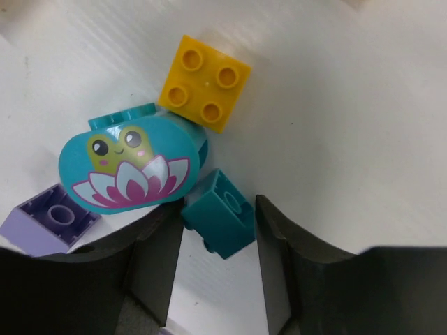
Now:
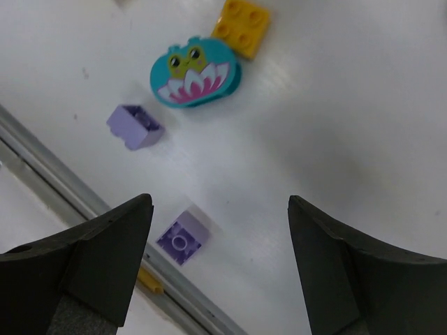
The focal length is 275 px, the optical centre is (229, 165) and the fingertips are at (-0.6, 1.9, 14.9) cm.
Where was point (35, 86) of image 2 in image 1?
out of view
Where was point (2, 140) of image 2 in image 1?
out of view
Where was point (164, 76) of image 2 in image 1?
[83, 166]
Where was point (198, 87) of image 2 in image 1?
[140, 189]
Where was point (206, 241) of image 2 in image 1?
out of view
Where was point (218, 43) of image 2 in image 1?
[170, 125]
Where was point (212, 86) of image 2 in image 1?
[163, 189]
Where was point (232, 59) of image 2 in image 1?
[195, 148]
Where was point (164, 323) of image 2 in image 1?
out of view
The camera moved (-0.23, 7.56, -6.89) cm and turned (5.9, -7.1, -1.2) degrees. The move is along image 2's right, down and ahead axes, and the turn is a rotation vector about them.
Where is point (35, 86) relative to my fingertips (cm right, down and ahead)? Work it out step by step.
Match in image 1: out of view, so can't triangulate
Estimated depth ~ 24.8 cm
Right of the camera ~ -17.7 cm
Down from the camera ~ -7.2 cm
Offset = (right, down, depth) - fingertips = (-17.7, -7.2, 24.8) - (-0.6, 1.9, 14.9) = (-17.1, -9.1, 9.9) cm
Between the fingers? no
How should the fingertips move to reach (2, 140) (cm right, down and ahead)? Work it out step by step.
Match in image 1: out of view, so can't triangulate
Estimated depth ~ 26.7 cm
Right of the camera ~ -22.4 cm
Down from the camera ~ -2.5 cm
Offset = (right, down, depth) - fingertips = (-22.4, -2.5, 26.7) - (-0.6, 1.9, 14.9) = (-21.8, -4.4, 11.8) cm
Between the fingers? no
